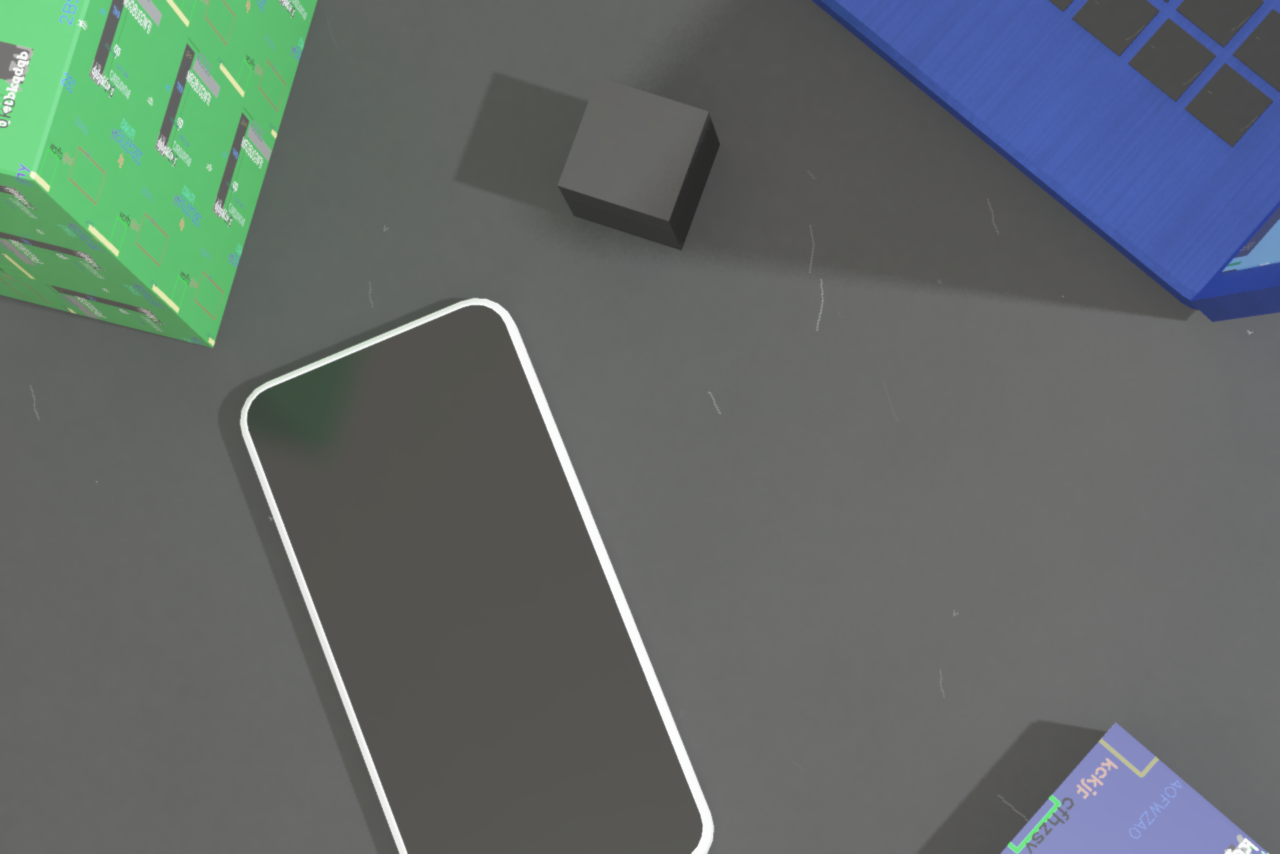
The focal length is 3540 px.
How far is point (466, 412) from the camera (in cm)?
92.6
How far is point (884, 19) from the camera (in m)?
0.93
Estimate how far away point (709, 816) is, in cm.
89.9
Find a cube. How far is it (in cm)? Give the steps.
Location: (639, 163)
Edge pixels: (618, 229), (660, 96)
Apparent span = sqrt((660 - 618)**2 + (229 - 96)**2) = 139 px
Physical span ~ 3.8 cm
Distance = focal length * physical span / apparent span = 3540 * 3.8 / 139 = 96.8 cm
